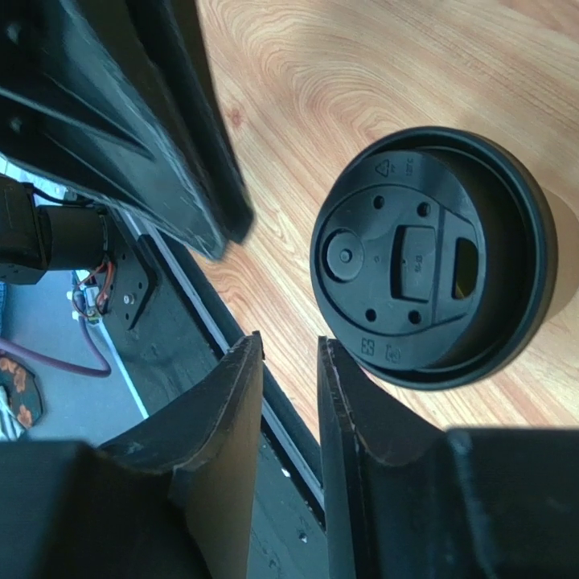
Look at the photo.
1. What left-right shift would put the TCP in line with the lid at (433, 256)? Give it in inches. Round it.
2 in to the right.
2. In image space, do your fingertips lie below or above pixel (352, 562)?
Above.
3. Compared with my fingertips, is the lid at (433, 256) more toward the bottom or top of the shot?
Top.
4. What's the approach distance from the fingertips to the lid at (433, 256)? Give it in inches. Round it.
Around 1 in.
